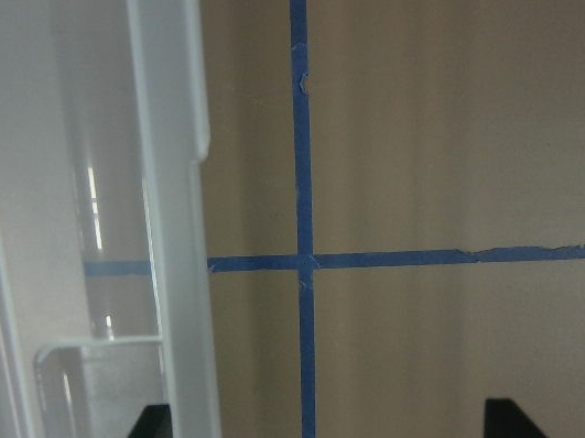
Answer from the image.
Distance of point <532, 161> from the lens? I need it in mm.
It's roughly 333 mm from the lens.
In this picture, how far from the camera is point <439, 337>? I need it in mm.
It's 356 mm away.
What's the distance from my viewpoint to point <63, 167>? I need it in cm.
I'd estimate 32.1 cm.
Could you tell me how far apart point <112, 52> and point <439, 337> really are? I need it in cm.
Roughly 28.2 cm in a straight line.
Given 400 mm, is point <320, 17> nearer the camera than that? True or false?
true
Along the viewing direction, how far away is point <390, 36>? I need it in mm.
The camera is 314 mm from point <390, 36>.
